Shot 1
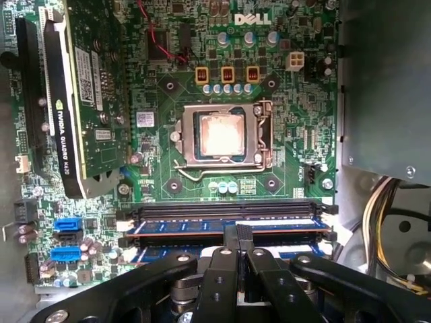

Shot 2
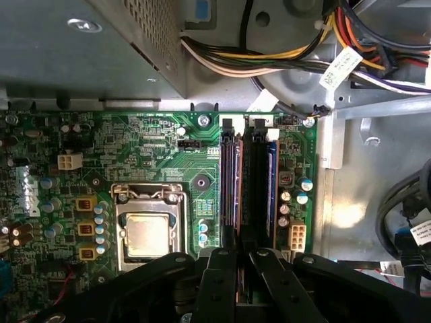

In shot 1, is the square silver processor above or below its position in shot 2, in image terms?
above
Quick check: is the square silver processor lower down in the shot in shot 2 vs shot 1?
yes
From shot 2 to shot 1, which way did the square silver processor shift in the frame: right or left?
right
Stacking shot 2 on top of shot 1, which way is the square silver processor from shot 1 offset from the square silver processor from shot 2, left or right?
right
